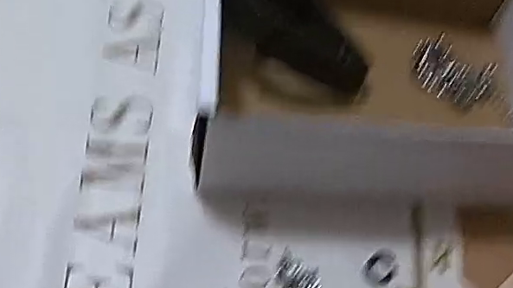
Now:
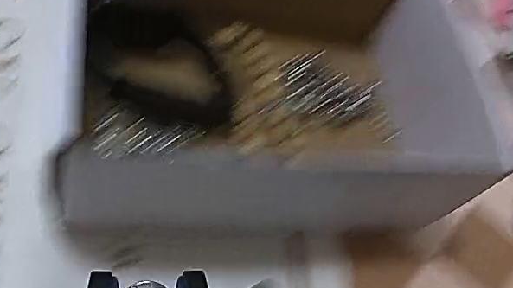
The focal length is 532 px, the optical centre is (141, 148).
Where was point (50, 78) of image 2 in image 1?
[193, 56]
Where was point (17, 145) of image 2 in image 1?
[159, 116]
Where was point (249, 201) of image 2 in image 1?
[374, 170]
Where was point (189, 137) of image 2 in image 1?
[322, 110]
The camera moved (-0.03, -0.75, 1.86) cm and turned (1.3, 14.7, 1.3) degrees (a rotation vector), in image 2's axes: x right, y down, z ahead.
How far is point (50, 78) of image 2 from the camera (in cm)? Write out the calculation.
In image 1: (193, 56)
Lens distortion: small
Corrected for the turn = (193, 56) rotated by (-1.3, -14.7, -1.3) degrees = (54, 68)
Shift in y = 68 - 78 = -10 px
Pixels from centre = 68 - 148 = -80 px
Depth = (focal length × move down - pixels from centre × move ahead) / shift = (532 × (-0.75) - (-80) × 1.86) / (-10) = (-399 - (-148.8)) / (-10) = -250.2 / (-10) = 25.0 cm
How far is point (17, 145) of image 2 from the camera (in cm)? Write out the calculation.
In image 1: (159, 116)
Lens distortion: small
Corrected for the turn = (159, 116) rotated by (-1.3, -14.7, -1.3) degrees = (20, 129)
Shift in y = 129 - 145 = -16 px
Pixels from centre = 129 - 148 = -19 px
Depth = (focal length × move down - pixels from centre × move ahead) / shift = (532 × (-0.75) - (-19) × 1.86) / (-16) = (-399 - (-35.34)) / (-16) = -363.66 / (-16) = 22.7 cm
